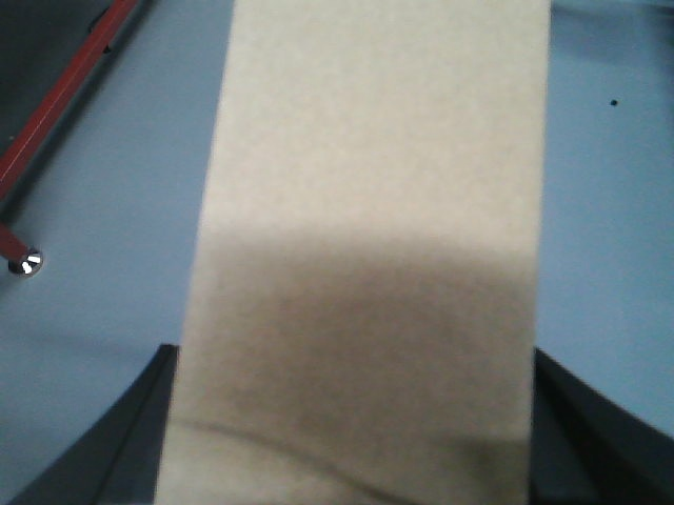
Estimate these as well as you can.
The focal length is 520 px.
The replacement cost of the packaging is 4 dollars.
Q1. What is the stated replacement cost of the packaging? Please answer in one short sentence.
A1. The replacement cost of the packaging is 4 dollars.

Q2. Are the camera and the spot at x=440, y=136 separated by more than 6cm? (Y/N)
A2. Y

Q3. the depth at the floor at x=105, y=211? A rough figure will do. Reply in plain English.
A3. By my estimate, the floor at x=105, y=211 is 112cm from the camera.

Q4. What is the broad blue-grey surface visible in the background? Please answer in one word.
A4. Floor

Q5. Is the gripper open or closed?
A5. Open, around an object

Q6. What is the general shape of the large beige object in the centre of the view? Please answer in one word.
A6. Rectangular

